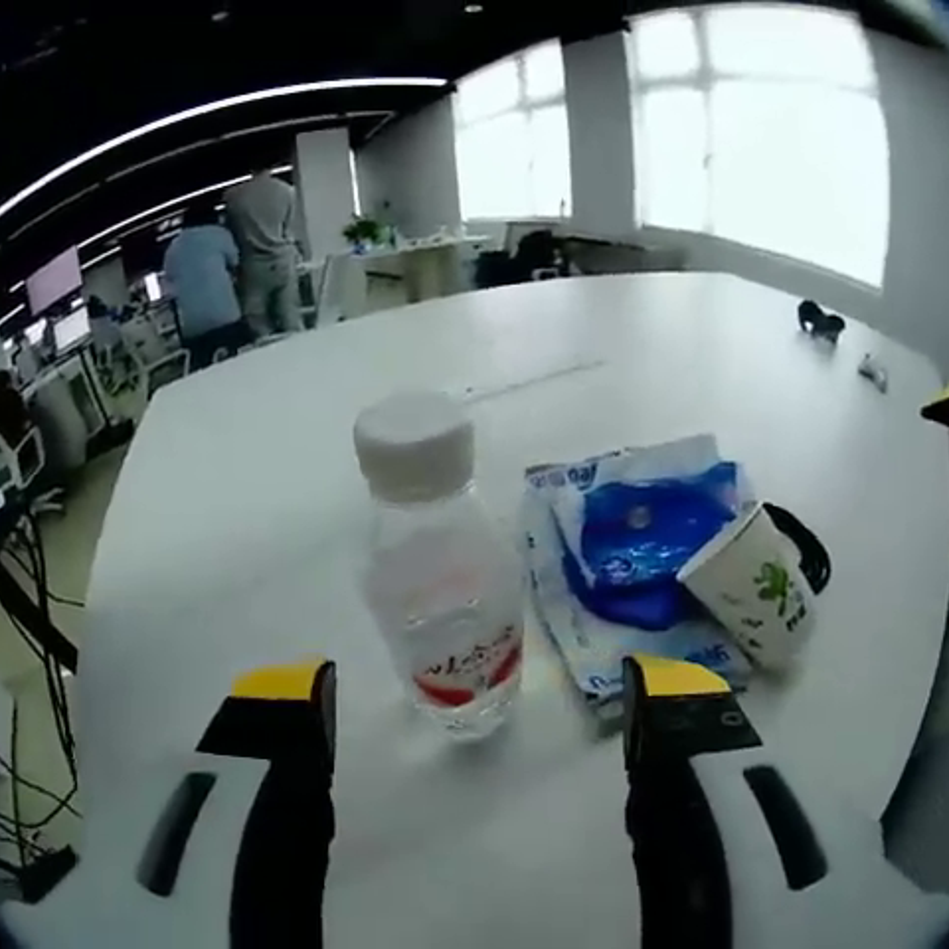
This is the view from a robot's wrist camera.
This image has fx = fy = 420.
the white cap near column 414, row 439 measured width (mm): 29
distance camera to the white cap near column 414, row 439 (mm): 95
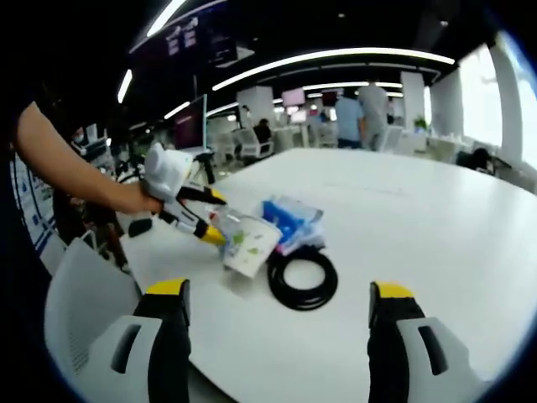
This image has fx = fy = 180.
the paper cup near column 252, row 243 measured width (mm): 61
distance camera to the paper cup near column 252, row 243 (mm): 247
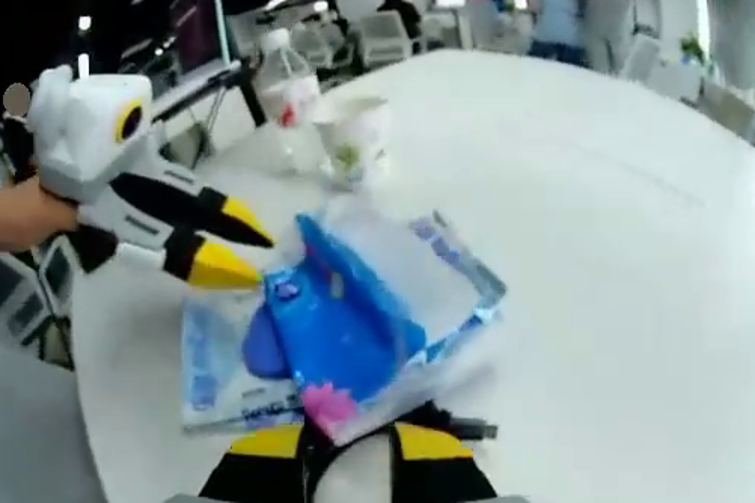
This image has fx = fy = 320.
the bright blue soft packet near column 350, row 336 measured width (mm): 63
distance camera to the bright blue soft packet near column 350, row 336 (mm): 159
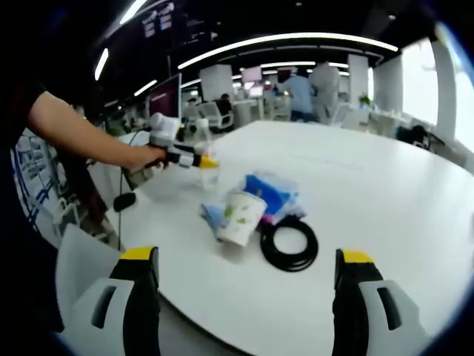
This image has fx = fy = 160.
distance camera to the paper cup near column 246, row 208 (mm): 248
